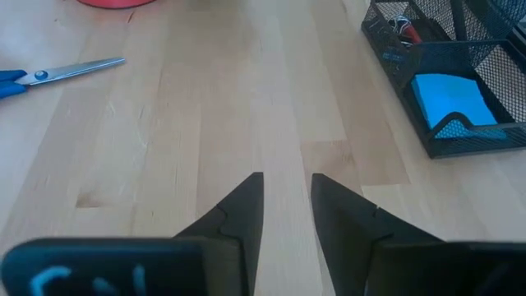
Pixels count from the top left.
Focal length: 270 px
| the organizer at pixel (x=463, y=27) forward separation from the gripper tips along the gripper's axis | 21.4 centimetres |
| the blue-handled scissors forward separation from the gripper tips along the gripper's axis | 18.2 centimetres |
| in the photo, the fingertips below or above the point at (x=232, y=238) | above |
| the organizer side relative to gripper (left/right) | right |
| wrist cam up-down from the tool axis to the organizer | up: 7.6 centimetres |
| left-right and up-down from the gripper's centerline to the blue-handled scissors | left: 26.2 centimetres, then up: 2.5 centimetres |
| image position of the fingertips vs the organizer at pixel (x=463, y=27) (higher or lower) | lower |
